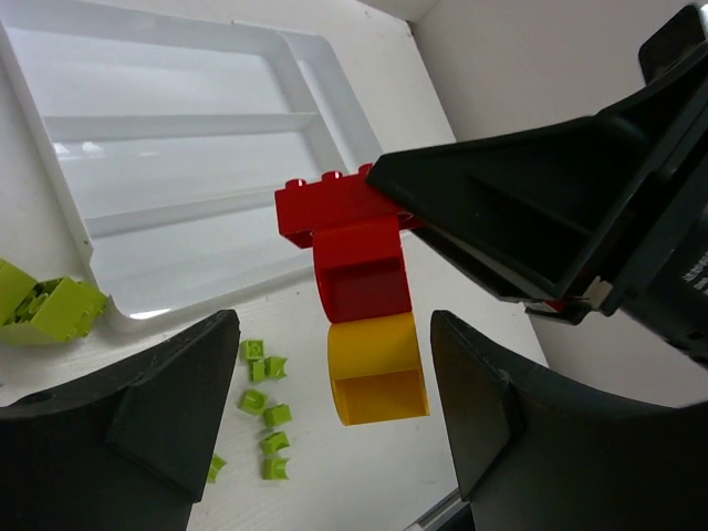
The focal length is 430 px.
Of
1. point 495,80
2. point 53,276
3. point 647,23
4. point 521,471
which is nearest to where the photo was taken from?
point 521,471

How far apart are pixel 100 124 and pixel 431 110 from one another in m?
0.525

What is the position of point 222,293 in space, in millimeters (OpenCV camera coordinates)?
(-106, 18, 344)

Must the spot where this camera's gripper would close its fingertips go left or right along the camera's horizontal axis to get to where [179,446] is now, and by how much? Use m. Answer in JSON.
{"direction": "left", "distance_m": 0.034}

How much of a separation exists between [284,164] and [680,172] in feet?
1.218

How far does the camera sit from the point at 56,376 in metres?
0.275

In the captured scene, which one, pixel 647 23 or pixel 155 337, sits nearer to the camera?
pixel 155 337

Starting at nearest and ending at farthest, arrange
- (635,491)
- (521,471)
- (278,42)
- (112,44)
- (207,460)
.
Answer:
(635,491) < (521,471) < (207,460) < (112,44) < (278,42)

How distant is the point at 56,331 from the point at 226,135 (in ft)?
0.846

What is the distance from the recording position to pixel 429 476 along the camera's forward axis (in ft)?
1.443

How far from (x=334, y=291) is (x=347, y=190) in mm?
40

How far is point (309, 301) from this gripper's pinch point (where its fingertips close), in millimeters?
275

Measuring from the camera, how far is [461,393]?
111mm

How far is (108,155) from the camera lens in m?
0.345

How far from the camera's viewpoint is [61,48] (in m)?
0.350

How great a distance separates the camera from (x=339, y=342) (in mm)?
156

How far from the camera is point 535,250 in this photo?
0.155 meters

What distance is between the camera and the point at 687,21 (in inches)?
7.39

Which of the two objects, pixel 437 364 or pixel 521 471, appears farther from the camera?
pixel 437 364

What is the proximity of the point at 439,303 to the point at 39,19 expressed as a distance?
0.475 meters

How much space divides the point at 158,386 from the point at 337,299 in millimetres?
82

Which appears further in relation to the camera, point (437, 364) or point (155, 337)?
point (155, 337)

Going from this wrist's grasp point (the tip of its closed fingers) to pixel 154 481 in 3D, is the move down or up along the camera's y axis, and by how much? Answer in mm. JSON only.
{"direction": "down", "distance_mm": 26}

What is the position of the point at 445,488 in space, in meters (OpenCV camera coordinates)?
(0.093, 0.225, 0.447)

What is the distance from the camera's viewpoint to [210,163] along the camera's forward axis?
402mm

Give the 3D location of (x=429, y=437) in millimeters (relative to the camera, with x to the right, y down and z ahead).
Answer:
(78, 176, 458)

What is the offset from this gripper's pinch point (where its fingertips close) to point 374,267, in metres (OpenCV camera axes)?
(0.013, -0.018, 0.009)
